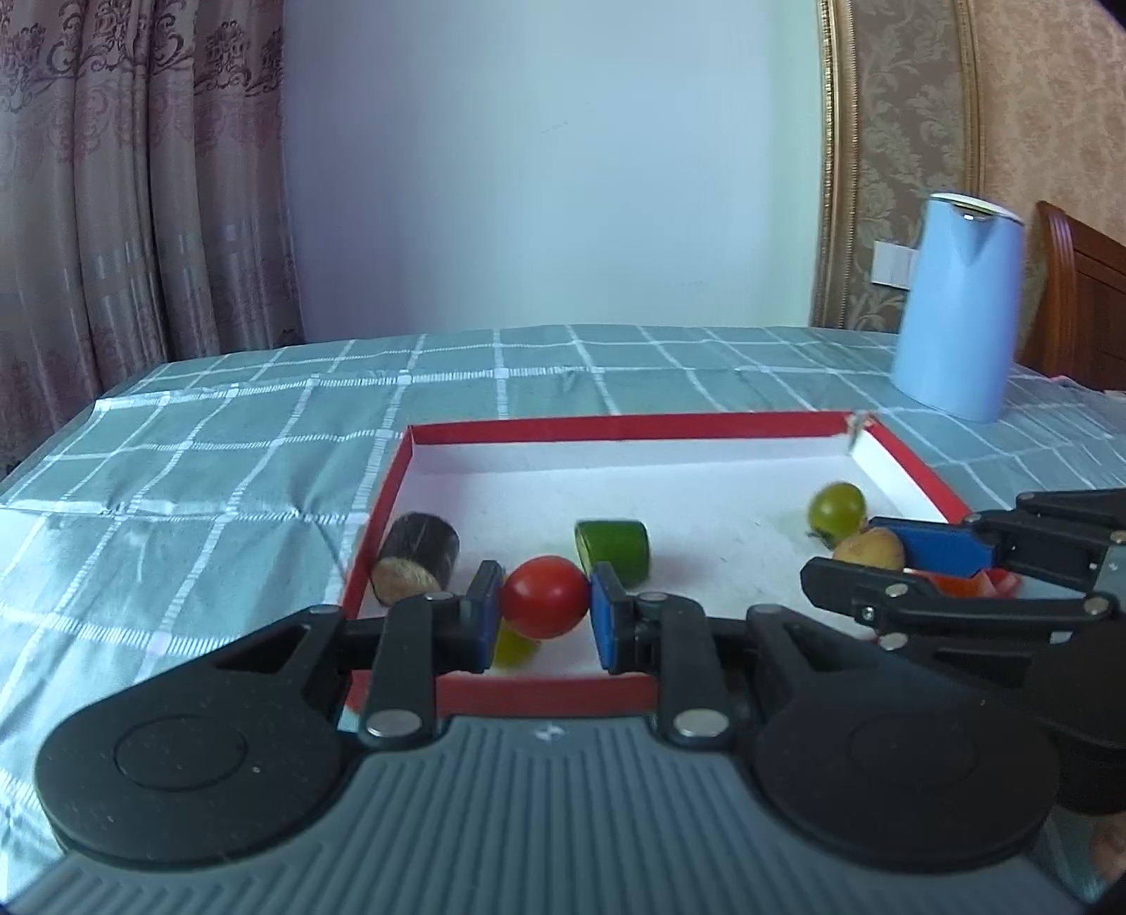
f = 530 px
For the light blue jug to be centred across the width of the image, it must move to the left.
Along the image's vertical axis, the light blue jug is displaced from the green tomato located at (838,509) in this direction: up.
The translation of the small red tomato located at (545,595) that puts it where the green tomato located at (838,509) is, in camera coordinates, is 0.155 metres to the right, 0.006 metres up and 0.111 metres forward.
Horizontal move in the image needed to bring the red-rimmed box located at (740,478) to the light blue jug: right.
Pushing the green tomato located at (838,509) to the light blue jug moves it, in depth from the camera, farther
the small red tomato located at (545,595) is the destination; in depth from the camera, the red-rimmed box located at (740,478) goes closer
